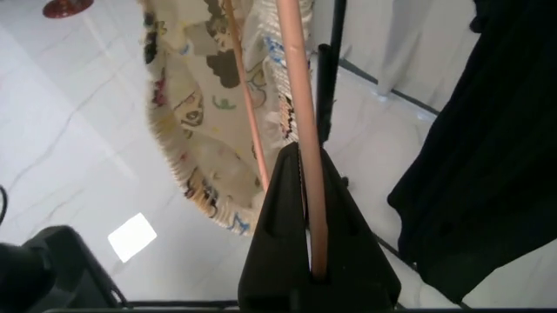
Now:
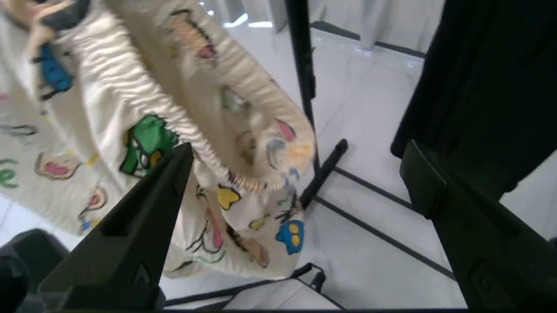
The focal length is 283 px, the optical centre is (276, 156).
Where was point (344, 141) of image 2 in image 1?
[346, 178]
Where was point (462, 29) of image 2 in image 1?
[467, 127]
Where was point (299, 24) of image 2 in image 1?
[327, 81]
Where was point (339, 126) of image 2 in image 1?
[344, 162]
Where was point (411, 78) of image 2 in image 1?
[418, 132]
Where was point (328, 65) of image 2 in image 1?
[343, 103]
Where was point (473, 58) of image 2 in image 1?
[471, 154]
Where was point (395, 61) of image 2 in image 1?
[407, 111]
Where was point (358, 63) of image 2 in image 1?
[371, 106]
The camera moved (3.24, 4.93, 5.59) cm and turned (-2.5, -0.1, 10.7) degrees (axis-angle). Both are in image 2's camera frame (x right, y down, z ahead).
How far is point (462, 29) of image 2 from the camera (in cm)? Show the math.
Same point in image 1: (467, 127)
Lens distortion: small
With the camera's turn undone = (467, 127) rotated by (2.5, 0.1, -10.7) degrees = (459, 79)
Parallax in y = 79 - 29 = 50 px
Pixels from centre = 79 - 156 = -77 px
Depth = (focal length * move down - pixels from centre * move ahead) / parallax = (283 * 4.93 - (-77) * 5.59) / 50 = (1395.19 - (-430.43)) / 50 = 1825.62 / 50 = 36.5 cm
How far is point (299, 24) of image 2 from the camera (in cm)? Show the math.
Same point in image 1: (327, 81)
Lens distortion: small
With the camera's turn undone = (327, 81) rotated by (2.5, 0.1, -10.7) degrees = (312, 59)
Parallax in y = 59 - 24 = 35 px
Pixels from centre = 59 - 156 = -97 px
Depth = (focal length * move down - pixels from centre * move ahead) / parallax = (283 * 4.93 - (-97) * 5.59) / 35 = (1395.19 - (-542.23)) / 35 = 1937.42 / 35 = 55.4 cm
